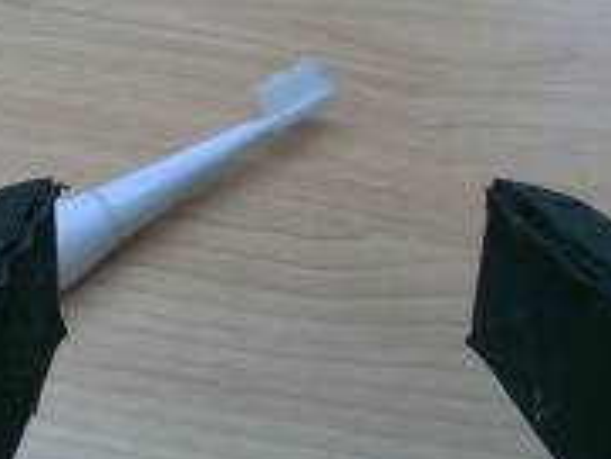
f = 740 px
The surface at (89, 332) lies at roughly 18.4 centimeters from the camera.
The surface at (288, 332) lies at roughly 18.7 centimeters from the camera.
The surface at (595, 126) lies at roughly 23.7 centimeters from the camera.
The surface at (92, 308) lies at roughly 18.8 centimeters from the camera.
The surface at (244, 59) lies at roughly 25.3 centimeters from the camera.
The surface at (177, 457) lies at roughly 16.5 centimeters from the camera.
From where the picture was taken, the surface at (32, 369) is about 8.7 centimeters away.
